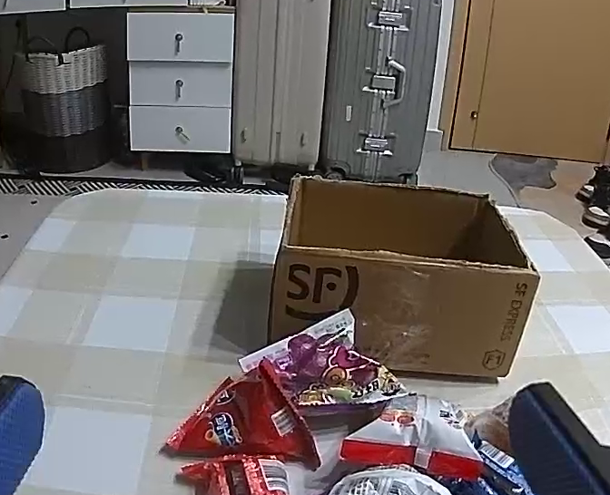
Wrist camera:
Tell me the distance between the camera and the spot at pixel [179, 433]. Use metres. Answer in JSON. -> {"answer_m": 0.40}
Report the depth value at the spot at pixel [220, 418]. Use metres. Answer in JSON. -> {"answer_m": 0.38}
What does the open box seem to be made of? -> Corrugated cardboard
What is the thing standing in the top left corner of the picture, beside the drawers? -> A woven basket
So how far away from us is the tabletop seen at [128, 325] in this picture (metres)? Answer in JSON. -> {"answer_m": 0.52}
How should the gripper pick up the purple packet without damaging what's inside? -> Pinch it gently by an edge of the wrapper so the contents don't get crushed.
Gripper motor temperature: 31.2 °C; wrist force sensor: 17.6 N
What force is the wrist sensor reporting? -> The wrist force sensor reads 17.6 N.
